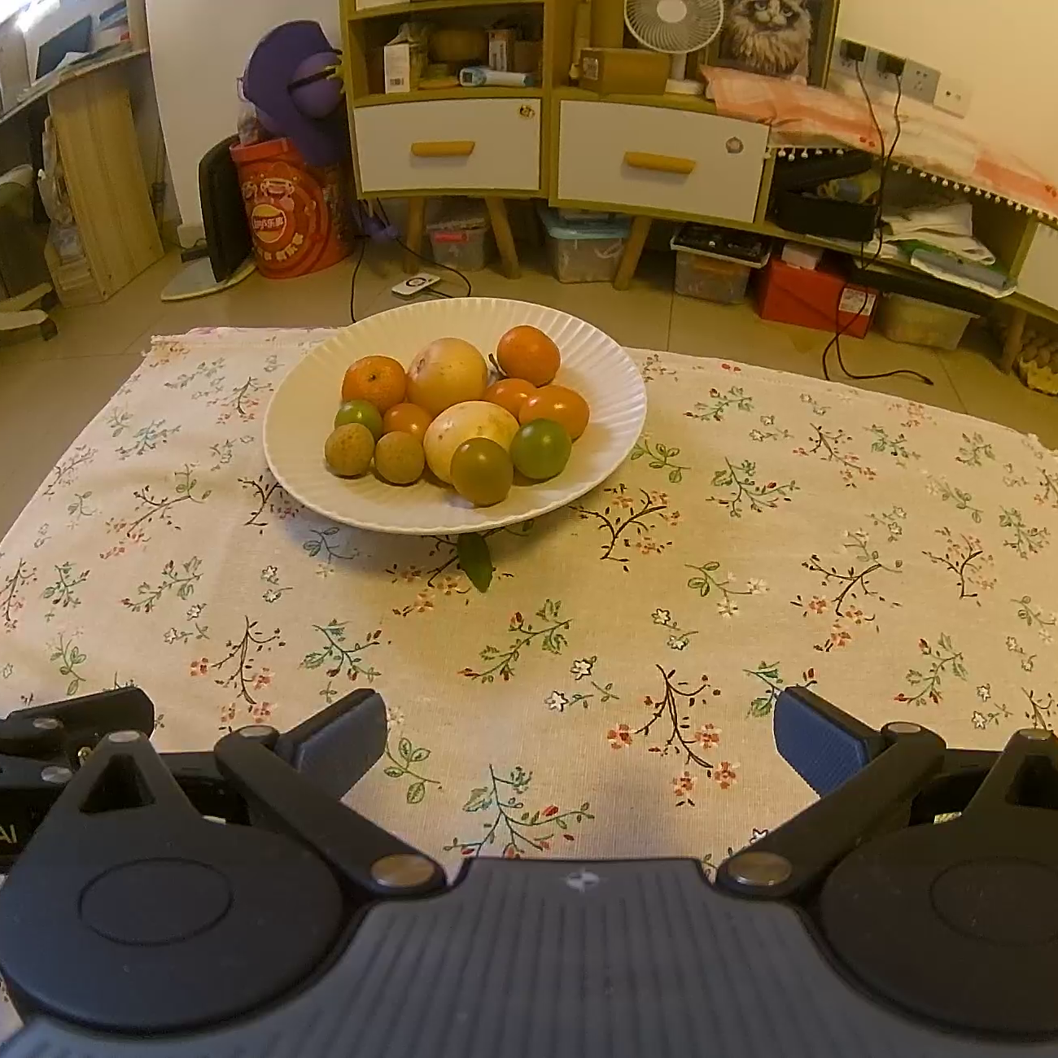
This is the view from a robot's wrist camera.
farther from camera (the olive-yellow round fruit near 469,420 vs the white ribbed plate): The white ribbed plate.
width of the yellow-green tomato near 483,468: 0.027 m.
